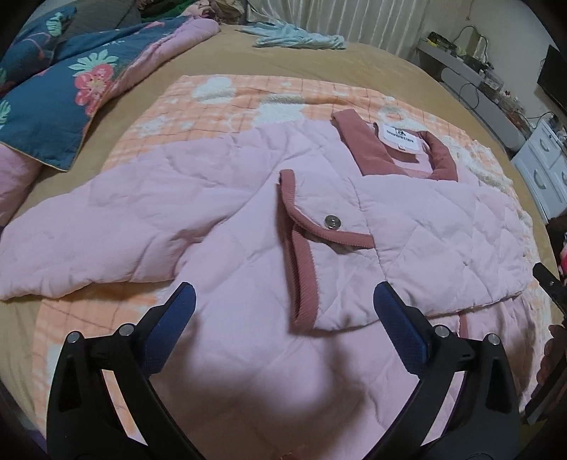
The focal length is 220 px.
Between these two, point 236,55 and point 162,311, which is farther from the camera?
point 236,55

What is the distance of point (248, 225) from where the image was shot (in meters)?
0.186

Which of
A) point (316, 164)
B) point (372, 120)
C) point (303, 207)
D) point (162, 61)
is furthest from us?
point (162, 61)

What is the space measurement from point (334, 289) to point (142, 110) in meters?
0.499

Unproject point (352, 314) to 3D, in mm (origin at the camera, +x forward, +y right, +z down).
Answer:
(143, 50, 64)

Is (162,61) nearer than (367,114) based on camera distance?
No

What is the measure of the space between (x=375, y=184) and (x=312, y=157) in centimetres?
8.5

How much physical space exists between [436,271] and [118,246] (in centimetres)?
27.2

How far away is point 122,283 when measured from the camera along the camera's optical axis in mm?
172

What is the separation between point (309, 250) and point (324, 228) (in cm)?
2.4

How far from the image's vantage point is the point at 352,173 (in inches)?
10.09

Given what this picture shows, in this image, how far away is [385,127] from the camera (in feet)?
1.030

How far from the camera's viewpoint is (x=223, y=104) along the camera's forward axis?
14.17 inches

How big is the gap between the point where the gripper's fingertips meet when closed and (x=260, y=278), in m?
0.038

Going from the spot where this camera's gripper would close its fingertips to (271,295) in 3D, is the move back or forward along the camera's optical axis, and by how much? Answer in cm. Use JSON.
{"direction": "forward", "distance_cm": 3.1}

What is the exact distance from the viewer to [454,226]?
0.173m

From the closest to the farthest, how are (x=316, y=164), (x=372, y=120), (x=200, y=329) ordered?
(x=200, y=329) < (x=316, y=164) < (x=372, y=120)

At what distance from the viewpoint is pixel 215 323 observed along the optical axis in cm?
14.5

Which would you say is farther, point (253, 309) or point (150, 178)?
point (150, 178)

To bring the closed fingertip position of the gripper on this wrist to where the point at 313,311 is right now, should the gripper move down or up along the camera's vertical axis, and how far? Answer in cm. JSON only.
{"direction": "down", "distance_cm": 2.0}

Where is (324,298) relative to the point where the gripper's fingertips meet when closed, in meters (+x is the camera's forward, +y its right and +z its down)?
(0.013, 0.029, 0.016)

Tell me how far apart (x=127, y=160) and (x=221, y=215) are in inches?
9.31

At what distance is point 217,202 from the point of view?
0.194 metres

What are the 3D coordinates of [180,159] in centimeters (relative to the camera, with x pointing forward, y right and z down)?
(22.3, -11.8, -7.5)

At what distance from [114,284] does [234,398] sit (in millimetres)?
162

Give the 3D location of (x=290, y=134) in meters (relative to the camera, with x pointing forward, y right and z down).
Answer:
(0.274, 0.010, -0.121)

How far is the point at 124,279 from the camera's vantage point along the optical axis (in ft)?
0.481
